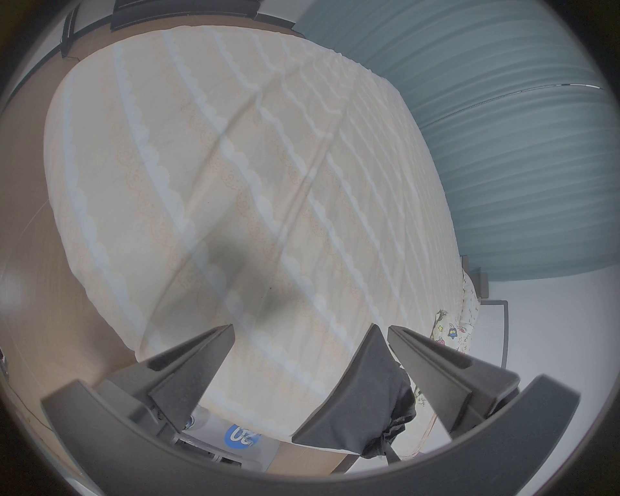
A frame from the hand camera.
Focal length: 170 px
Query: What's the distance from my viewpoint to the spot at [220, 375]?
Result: 12.1 cm
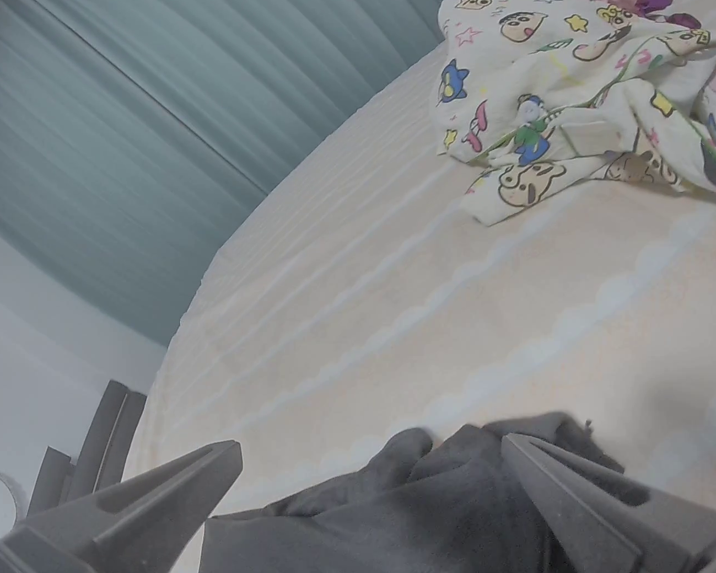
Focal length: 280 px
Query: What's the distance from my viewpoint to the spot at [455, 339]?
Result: 16.9 cm
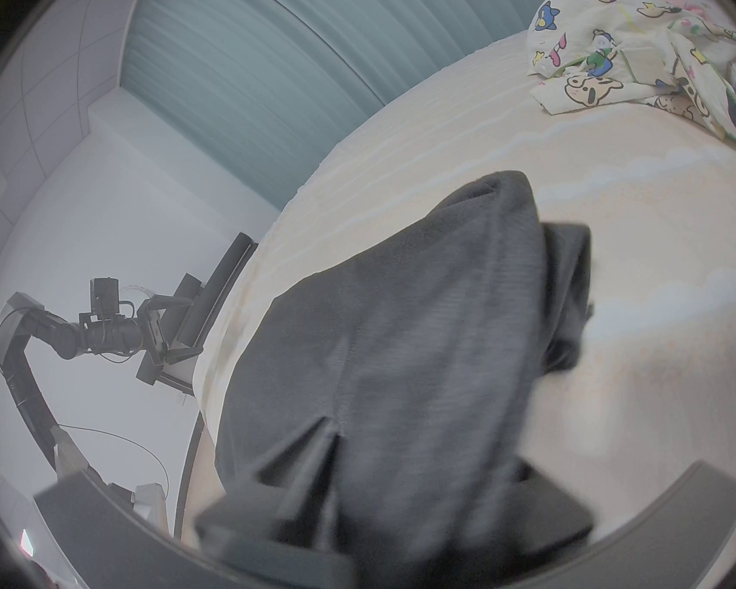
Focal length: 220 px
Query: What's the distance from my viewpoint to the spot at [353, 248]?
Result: 22.2 cm
